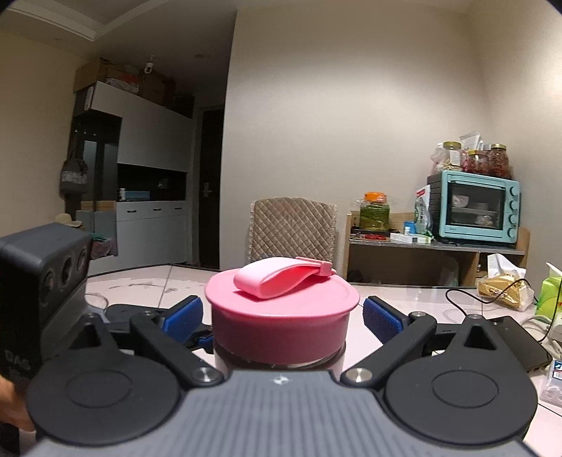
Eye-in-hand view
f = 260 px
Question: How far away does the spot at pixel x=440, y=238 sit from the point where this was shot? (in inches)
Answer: Around 38 inches

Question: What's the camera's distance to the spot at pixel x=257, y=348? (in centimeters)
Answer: Around 10 centimeters

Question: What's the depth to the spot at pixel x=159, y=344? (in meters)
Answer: Around 0.07 meters

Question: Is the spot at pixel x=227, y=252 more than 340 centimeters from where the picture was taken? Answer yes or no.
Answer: No

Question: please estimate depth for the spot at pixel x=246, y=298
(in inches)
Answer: Around 4 inches

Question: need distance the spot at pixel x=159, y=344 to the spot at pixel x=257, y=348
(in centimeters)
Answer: Around 4 centimeters

